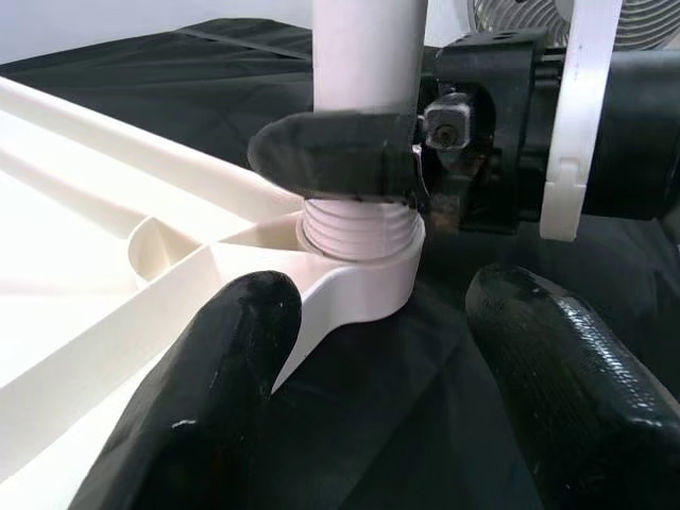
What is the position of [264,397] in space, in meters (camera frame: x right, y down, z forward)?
(-0.013, 0.024, 0.073)

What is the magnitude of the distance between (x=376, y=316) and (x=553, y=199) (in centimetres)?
9.9

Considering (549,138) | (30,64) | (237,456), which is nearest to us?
(237,456)

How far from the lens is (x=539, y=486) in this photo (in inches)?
2.72

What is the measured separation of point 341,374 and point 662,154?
0.128 meters

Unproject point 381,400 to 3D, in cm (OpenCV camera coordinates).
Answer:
(1.5, 5.6, 16.5)

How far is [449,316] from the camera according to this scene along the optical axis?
0.197 metres

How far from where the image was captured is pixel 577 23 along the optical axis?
104 millimetres

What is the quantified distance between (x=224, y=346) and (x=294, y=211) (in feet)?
0.464

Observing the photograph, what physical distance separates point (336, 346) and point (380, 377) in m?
0.024

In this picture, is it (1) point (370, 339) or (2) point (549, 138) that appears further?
(1) point (370, 339)

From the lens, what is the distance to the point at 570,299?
7.2cm

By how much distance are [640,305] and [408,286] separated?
0.111 metres

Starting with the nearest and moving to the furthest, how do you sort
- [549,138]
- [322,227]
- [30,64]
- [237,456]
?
[237,456]
[549,138]
[322,227]
[30,64]

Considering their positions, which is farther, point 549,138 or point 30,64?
point 30,64

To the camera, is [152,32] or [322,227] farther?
[152,32]

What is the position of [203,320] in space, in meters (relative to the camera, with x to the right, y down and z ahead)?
(-0.023, 0.011, 0.073)

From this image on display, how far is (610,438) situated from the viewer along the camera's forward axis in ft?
0.185

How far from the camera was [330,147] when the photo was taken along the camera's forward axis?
0.423 ft

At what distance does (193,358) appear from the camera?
64mm

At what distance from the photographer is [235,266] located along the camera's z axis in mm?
182

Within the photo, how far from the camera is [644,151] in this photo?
0.105 m

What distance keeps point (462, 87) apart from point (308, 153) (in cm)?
4.8
